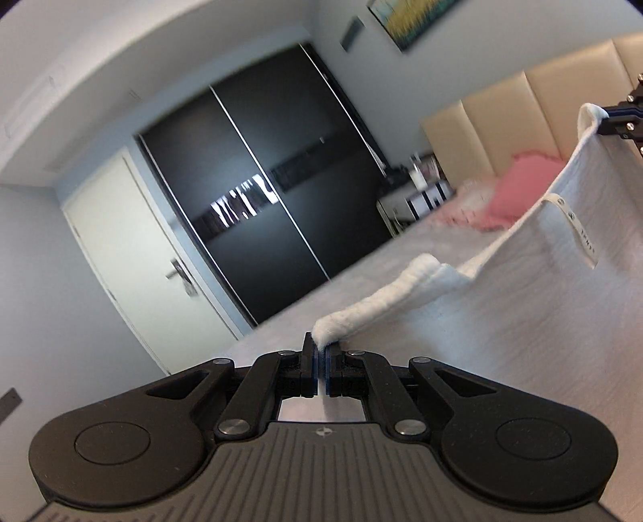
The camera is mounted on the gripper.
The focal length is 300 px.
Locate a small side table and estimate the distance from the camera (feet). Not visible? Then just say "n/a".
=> (422,197), 5.8 feet
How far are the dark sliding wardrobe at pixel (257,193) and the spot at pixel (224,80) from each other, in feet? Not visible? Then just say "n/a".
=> 3.5 feet
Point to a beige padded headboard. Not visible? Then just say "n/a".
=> (502,109)
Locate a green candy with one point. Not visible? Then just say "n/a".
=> n/a
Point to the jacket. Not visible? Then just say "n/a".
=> n/a
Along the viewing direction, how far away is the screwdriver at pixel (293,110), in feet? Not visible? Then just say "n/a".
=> n/a
